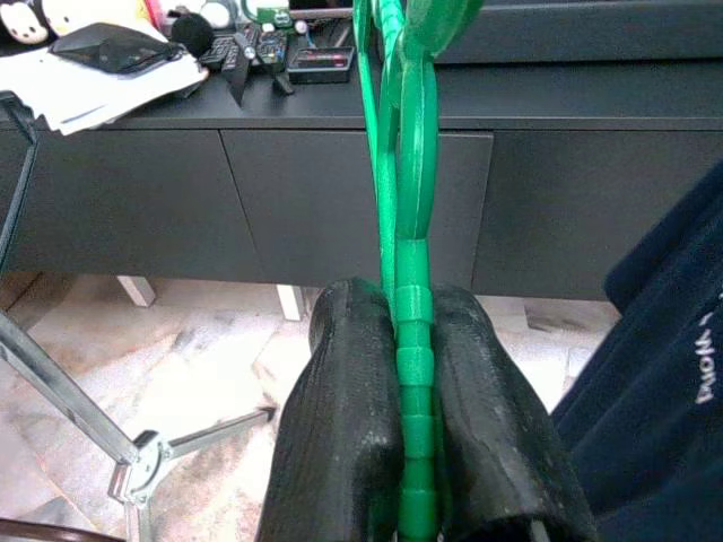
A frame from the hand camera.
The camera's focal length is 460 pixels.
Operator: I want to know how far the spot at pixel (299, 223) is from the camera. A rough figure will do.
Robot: ~74 centimeters
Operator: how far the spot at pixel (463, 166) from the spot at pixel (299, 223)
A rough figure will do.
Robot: ~28 centimeters
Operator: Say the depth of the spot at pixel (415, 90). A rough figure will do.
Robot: ~8 centimeters
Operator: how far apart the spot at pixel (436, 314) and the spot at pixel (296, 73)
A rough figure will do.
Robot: ~67 centimeters
